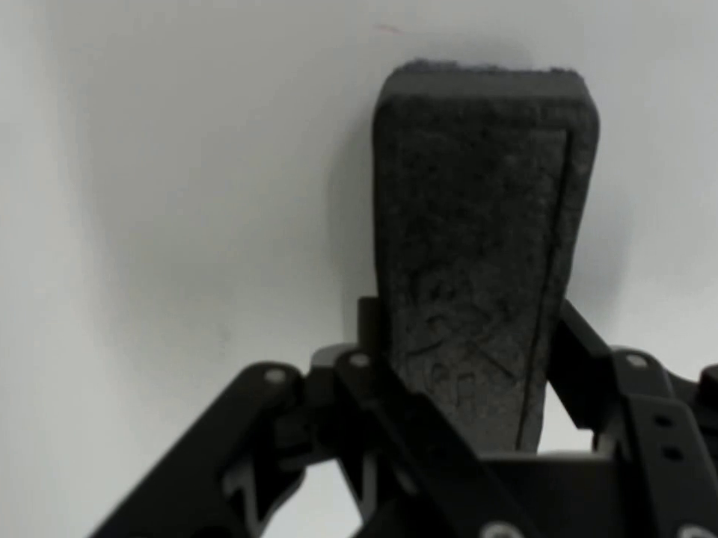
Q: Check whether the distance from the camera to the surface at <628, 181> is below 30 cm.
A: Yes.
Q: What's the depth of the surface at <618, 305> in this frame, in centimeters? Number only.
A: 19.6
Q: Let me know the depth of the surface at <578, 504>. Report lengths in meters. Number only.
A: 0.085
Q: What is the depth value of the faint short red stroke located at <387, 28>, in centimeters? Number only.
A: 18.0
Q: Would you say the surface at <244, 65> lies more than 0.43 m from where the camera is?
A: No.
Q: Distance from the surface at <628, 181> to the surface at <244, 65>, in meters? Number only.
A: 0.139
